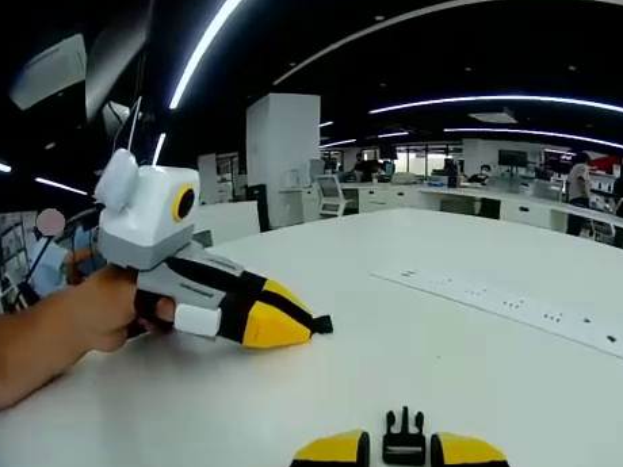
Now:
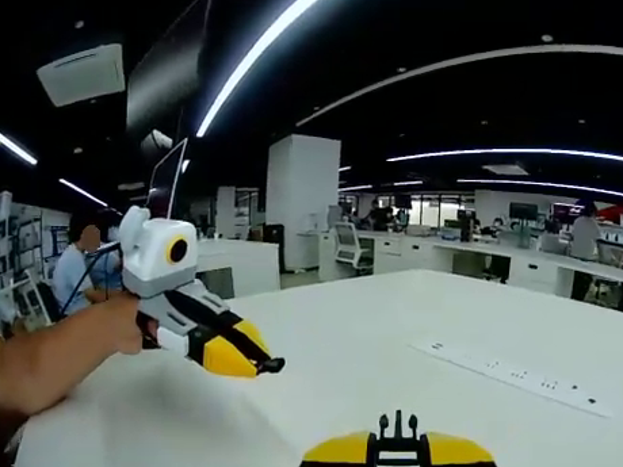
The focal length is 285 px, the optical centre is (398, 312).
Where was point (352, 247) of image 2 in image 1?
[336, 198]
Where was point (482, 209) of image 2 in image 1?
[470, 158]
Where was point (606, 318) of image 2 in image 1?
[611, 256]
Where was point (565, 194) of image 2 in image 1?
[556, 143]
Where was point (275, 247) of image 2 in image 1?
[254, 204]
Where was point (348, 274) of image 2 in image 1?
hidden
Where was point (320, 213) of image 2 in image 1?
[301, 168]
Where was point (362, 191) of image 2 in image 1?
[346, 146]
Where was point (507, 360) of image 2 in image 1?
[498, 289]
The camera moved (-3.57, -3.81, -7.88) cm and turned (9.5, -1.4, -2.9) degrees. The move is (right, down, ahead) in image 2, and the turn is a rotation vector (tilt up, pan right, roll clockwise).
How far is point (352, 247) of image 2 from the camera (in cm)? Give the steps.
In image 1: (336, 198)
Lens distortion: too large to triangulate
Depth by eye: about 360.2 cm
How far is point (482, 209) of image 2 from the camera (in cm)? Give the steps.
In image 1: (470, 158)
Lens distortion: too large to triangulate
Depth by eye: about 491.7 cm
